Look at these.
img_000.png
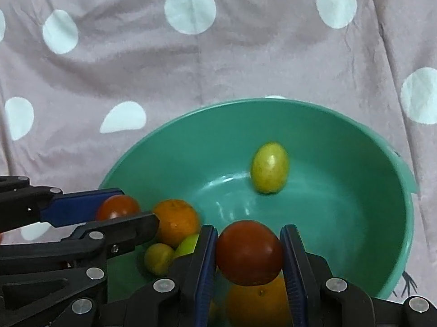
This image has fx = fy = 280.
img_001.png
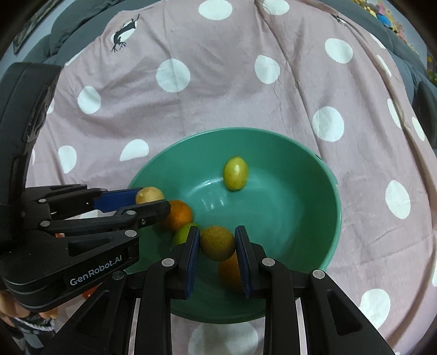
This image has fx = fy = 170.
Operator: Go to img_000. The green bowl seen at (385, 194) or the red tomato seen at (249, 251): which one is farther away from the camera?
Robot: The green bowl.
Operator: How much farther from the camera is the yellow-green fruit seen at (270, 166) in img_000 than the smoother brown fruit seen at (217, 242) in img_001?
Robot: 128 millimetres.
